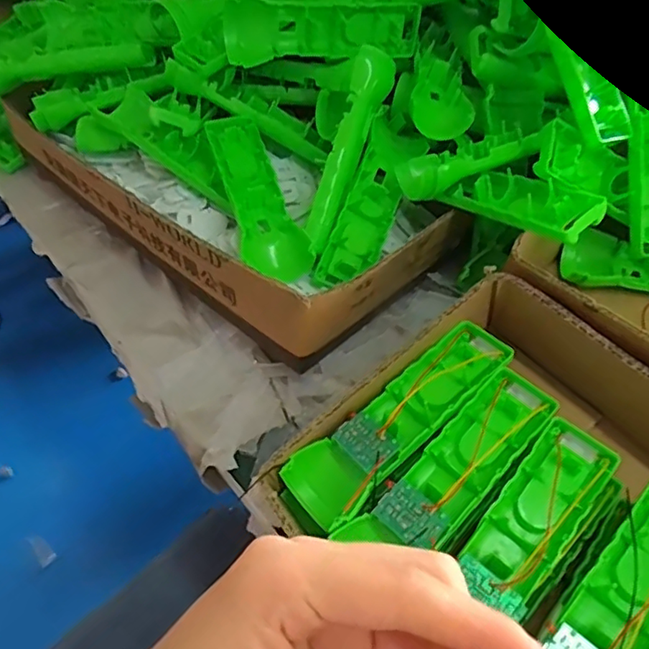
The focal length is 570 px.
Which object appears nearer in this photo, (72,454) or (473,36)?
(473,36)

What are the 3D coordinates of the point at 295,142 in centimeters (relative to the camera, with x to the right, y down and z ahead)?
(-2.6, -16.2, 50.8)

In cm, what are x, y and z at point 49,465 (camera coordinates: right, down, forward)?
(-70.9, 36.4, 147.7)

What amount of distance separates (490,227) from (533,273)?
118mm

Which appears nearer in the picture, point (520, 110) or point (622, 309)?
point (622, 309)

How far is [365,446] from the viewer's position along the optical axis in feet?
1.119

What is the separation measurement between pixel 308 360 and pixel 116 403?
123.1cm

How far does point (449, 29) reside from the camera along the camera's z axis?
0.530 meters

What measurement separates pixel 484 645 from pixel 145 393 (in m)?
0.350

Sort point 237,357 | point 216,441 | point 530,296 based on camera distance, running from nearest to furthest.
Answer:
point 530,296, point 216,441, point 237,357

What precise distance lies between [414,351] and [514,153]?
17.8 centimetres

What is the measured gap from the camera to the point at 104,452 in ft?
4.963

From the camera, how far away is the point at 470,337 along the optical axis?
392 millimetres

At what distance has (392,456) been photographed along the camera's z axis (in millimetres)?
337

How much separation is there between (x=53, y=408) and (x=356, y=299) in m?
1.301

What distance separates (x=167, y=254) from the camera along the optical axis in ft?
1.517

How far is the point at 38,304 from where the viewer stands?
55.68 inches

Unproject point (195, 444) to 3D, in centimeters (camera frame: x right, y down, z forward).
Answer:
(-9.3, 8.7, 41.5)

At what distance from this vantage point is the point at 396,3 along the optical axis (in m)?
0.477

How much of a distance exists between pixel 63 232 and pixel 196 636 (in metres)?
0.471

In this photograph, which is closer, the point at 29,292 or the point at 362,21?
the point at 362,21

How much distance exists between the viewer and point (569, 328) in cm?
35.6

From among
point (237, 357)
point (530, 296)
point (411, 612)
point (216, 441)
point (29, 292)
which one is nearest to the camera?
point (411, 612)
